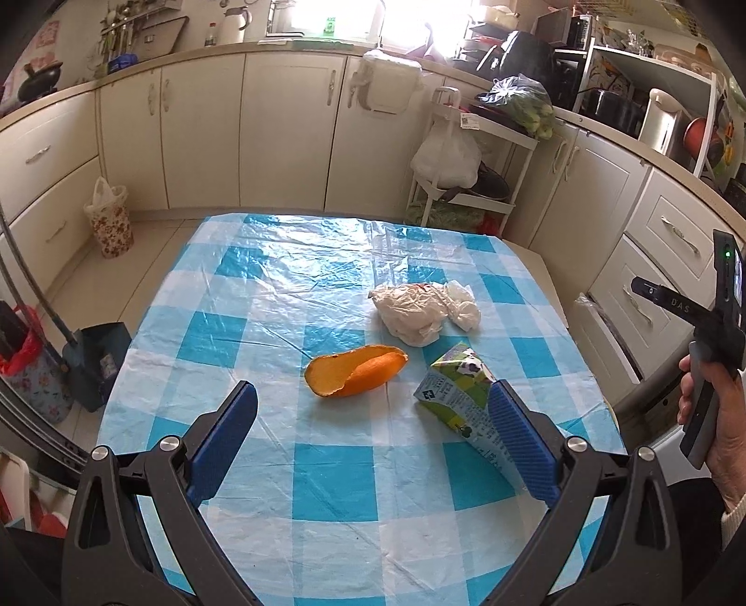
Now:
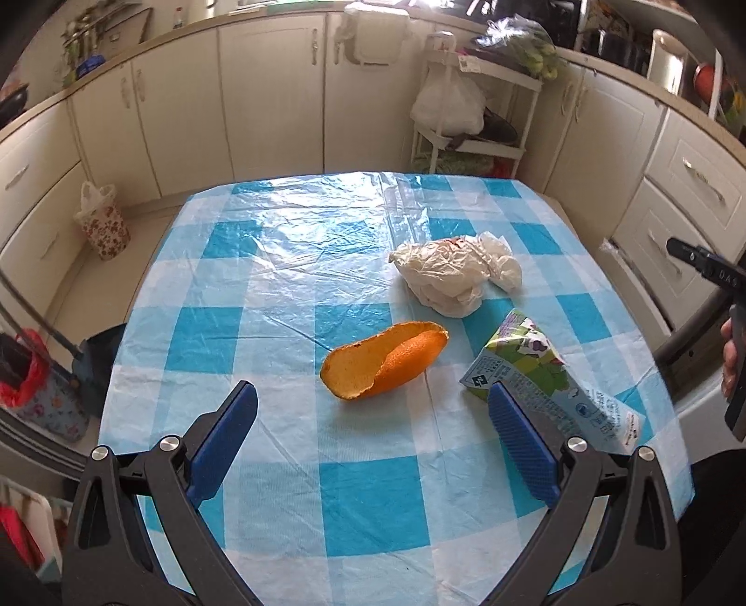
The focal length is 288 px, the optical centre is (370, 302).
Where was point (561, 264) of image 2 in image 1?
[521, 312]
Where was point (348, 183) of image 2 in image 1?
[344, 227]
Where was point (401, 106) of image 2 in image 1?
[403, 155]
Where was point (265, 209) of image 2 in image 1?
[271, 241]
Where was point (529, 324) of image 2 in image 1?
[470, 352]
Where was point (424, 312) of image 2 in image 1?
[392, 340]
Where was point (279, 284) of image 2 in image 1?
[278, 305]
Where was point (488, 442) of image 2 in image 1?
[433, 445]
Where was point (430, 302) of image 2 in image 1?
[397, 333]
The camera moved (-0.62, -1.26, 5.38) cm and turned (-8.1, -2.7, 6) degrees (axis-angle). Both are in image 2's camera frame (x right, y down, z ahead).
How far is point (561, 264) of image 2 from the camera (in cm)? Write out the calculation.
In image 1: (521, 312)
Lens distortion: too large to triangulate
Depth by eye ≈ 26.6 cm
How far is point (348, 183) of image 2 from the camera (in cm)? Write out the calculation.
In image 1: (344, 227)
Lens distortion: too large to triangulate
Depth by eye ≈ 32.5 cm
